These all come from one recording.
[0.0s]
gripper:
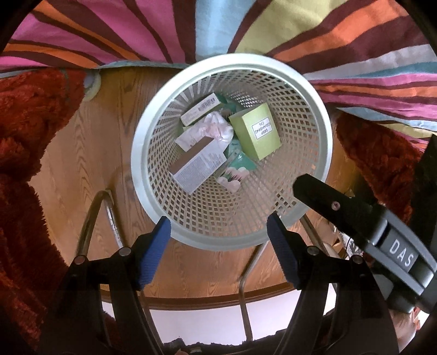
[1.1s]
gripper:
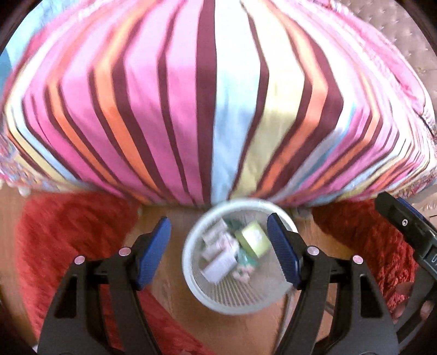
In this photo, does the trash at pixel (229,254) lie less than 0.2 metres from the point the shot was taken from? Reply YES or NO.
NO
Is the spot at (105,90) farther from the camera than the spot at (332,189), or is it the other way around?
the spot at (332,189)
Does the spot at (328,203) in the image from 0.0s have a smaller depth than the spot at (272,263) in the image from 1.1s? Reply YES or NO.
YES
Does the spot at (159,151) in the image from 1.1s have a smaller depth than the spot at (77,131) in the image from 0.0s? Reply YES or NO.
YES
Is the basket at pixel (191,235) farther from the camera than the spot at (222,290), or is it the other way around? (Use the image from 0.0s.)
the spot at (222,290)
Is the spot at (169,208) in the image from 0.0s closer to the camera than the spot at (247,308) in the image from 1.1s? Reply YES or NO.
YES
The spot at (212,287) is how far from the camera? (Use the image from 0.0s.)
0.696 metres
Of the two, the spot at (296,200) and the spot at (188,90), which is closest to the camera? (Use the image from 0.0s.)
the spot at (188,90)
